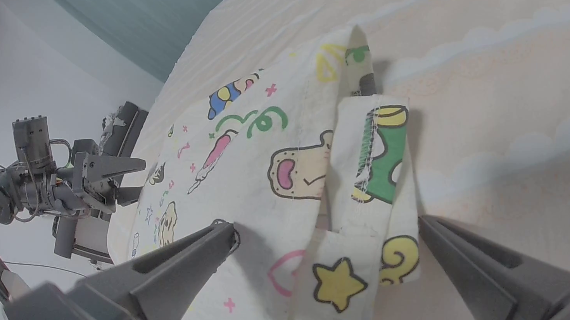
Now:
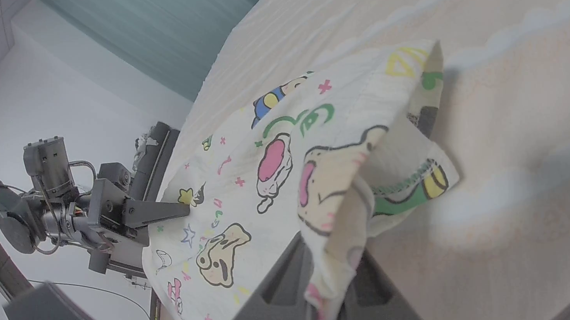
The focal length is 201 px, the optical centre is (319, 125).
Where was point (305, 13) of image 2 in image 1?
[278, 7]
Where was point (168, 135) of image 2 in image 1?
[136, 115]
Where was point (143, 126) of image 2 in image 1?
[112, 105]
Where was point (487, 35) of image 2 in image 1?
[428, 49]
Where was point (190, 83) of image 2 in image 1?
[161, 63]
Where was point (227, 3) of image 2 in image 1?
out of view
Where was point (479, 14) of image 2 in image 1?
[426, 29]
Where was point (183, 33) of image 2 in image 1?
[160, 11]
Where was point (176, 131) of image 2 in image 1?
[145, 112]
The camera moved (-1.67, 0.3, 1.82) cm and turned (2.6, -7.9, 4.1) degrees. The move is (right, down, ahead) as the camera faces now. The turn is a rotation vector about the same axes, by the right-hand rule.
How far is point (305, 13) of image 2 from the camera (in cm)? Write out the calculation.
Match in image 1: (278, 7)
Lens distortion: too large to triangulate
Depth by eye ≈ 32.5 cm
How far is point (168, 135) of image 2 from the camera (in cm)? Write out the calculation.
Match in image 1: (136, 115)
Lens distortion: too large to triangulate
Depth by eye ≈ 189.1 cm
